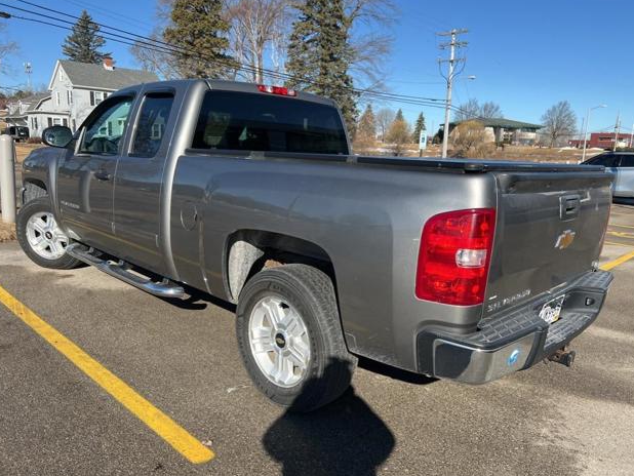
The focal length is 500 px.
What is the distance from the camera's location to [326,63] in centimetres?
3649

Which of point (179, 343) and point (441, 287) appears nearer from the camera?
point (441, 287)

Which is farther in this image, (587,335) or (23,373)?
(587,335)

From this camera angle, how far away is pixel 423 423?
297 centimetres

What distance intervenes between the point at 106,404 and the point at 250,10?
122 feet

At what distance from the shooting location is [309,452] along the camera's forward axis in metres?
2.64

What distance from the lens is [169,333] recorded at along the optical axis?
408 centimetres

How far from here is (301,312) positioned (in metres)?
2.78

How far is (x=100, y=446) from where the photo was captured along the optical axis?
2.60 meters

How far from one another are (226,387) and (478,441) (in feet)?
5.20

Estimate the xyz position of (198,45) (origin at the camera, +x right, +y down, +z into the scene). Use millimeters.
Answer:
(-8463, -13743, 35739)

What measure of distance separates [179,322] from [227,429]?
66.8 inches

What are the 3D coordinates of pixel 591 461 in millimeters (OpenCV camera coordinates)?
(1490, 1211, 2697)

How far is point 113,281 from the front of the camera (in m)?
5.41

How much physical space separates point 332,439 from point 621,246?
27.7ft

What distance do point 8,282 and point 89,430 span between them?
3.27 meters

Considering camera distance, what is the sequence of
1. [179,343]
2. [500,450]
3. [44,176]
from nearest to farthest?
[500,450], [179,343], [44,176]

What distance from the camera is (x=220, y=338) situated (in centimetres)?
404

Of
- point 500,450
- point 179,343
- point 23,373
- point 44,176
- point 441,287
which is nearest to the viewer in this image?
point 441,287

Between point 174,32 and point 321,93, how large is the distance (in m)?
11.4

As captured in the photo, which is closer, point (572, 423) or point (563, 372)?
point (572, 423)

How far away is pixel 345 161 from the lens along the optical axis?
2672mm

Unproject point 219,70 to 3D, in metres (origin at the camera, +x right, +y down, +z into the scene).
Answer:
(-7.10, -12.16, 36.26)
